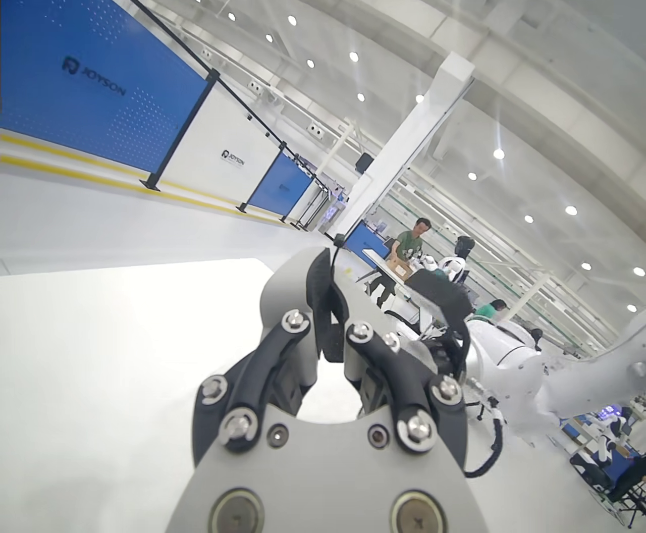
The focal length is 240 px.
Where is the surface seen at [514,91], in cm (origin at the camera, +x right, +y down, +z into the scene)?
(245.8, -233.1, 297.3)

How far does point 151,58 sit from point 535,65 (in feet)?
13.795

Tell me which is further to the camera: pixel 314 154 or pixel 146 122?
pixel 314 154

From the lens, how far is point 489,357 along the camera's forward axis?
0.282 meters

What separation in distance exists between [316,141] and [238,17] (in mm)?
2843

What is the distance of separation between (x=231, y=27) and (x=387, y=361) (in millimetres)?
7101

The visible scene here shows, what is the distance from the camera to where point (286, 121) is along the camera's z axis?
214.20 inches

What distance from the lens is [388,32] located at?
11.757 ft

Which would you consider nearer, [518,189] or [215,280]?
[215,280]

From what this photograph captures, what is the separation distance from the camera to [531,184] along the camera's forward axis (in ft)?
14.550

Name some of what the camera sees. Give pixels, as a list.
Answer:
- black zip tie (337, 244)

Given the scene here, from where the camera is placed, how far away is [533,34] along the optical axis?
242.5 centimetres

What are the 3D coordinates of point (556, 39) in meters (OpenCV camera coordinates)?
(2.581, -2.581, 2.296)

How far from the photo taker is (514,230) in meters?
5.395

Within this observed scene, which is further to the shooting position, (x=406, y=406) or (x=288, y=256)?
(x=288, y=256)

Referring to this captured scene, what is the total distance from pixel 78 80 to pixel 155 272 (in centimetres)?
192.0

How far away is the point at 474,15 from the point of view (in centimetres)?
272.3

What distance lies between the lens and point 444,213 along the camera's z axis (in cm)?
588.9
